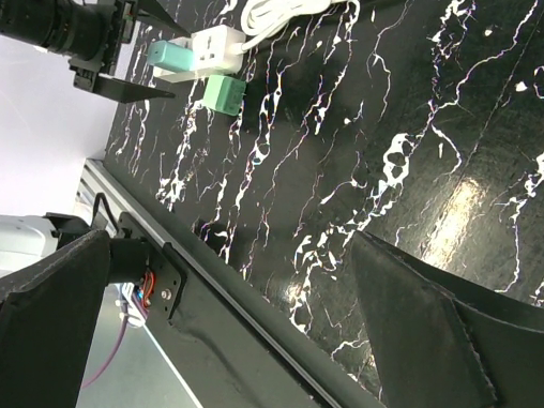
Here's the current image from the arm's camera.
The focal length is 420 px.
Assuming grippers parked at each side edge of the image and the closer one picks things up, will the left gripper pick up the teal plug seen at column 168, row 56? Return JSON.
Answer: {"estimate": "yes"}
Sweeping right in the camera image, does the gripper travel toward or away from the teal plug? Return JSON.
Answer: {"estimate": "away from"}
